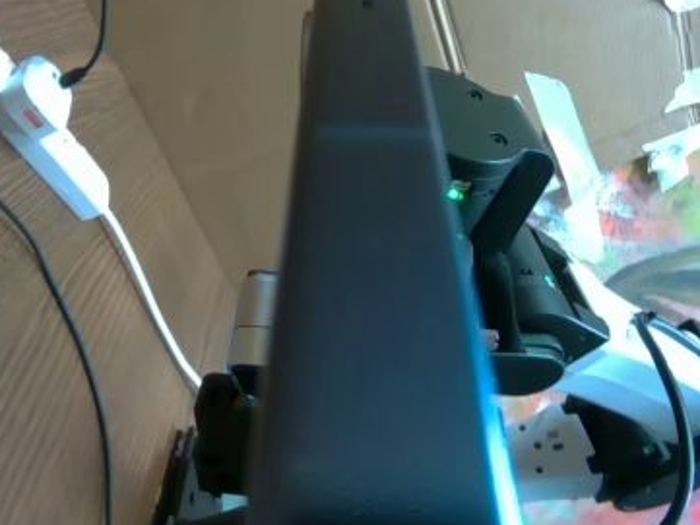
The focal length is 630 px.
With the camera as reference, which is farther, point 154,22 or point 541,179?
point 154,22

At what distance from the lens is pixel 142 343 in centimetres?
63.4

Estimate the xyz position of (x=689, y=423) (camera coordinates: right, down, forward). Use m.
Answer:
(0.215, 0.102, 0.404)

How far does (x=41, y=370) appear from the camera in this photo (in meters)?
0.460

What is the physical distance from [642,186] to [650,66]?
0.186 meters

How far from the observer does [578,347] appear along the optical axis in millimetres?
303

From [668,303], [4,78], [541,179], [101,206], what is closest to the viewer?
[541,179]

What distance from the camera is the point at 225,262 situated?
1.010 m

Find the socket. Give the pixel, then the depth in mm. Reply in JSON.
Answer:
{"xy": [28, 105], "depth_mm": 500}

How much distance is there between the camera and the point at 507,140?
22.6 cm

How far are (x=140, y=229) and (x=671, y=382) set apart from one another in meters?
0.582

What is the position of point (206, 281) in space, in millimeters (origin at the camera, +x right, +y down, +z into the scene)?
(-209, 29, 905)

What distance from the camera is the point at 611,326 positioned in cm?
33.0

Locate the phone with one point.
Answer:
(365, 332)

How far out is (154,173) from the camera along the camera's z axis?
0.858 m

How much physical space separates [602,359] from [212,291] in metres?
0.670

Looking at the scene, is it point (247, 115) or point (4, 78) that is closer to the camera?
point (4, 78)

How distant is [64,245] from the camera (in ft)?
1.838

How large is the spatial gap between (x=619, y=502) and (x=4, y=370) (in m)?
0.446
